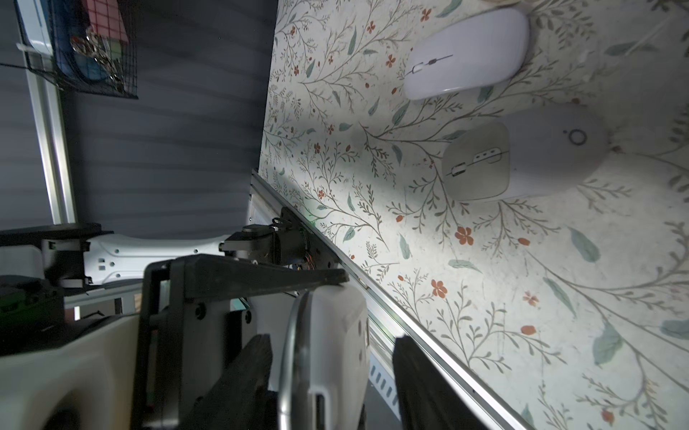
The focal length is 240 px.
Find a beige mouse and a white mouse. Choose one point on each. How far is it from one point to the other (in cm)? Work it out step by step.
Beige mouse: pixel (522, 156), depth ≈ 17.4 cm
White mouse: pixel (466, 52), depth ≈ 21.2 cm
Gap across the image ≈ 9.5 cm
Depth gap = 21.2 - 17.4 = 3.8 cm
Distance = √(gap across the image² + depth gap²) = √(9.5² + 3.8²) = 10.2 cm
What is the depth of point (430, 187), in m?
0.27
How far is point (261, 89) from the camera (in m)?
0.58
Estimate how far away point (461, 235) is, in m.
0.24
